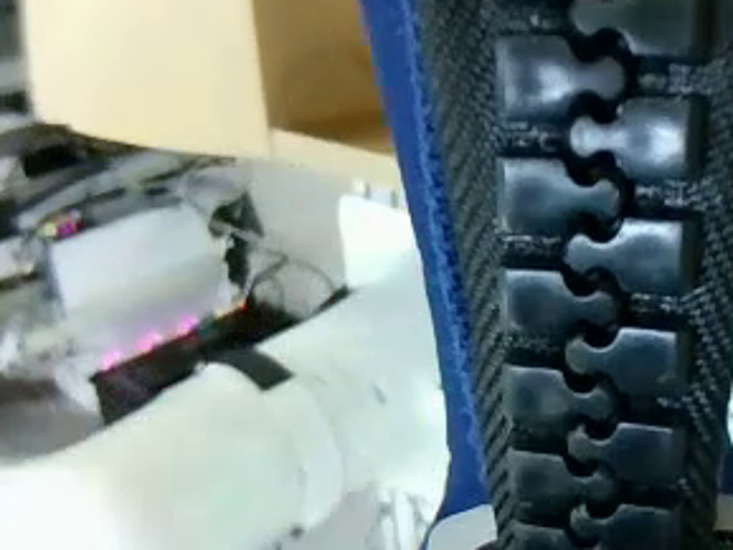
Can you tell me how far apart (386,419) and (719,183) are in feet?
1.712

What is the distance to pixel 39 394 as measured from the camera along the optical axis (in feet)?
7.499

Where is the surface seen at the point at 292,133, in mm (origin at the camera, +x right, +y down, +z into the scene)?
(-32, -60, 394)

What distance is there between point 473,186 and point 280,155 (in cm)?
34.4

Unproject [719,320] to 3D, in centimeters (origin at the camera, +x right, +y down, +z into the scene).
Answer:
(2.4, 0.3, 6.1)

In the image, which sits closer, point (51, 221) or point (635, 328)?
point (635, 328)

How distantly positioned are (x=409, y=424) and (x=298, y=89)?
25.6 cm

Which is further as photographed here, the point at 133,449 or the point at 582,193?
the point at 133,449

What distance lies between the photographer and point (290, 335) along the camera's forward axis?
58.7cm

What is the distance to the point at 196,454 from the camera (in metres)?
0.480

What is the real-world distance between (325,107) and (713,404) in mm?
368

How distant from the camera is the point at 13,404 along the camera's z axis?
7.309ft

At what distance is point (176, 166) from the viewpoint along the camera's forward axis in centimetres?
218.2

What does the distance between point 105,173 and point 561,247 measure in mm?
2118

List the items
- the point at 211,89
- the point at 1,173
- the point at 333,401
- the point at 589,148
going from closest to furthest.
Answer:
the point at 589,148, the point at 211,89, the point at 333,401, the point at 1,173

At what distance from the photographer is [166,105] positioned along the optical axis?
1.427ft

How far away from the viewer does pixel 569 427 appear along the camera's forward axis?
66 mm

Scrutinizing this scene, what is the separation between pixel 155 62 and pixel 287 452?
22.6cm

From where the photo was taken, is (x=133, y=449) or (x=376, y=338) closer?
(x=133, y=449)

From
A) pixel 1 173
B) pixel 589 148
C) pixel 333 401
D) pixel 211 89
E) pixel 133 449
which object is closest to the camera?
pixel 589 148

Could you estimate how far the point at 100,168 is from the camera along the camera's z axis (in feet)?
6.779

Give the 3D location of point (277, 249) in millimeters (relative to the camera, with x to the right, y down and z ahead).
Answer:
(-221, -61, 2290)

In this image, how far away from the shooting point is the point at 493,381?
0.219 ft
